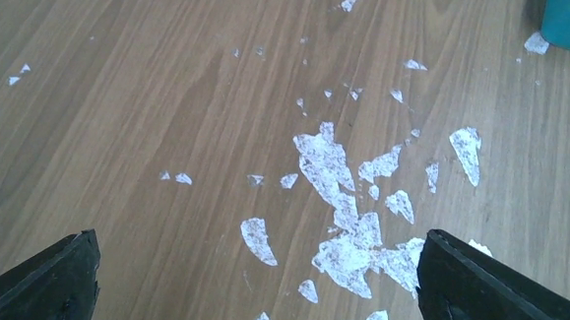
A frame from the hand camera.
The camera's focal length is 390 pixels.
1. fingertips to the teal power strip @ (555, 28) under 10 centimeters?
no
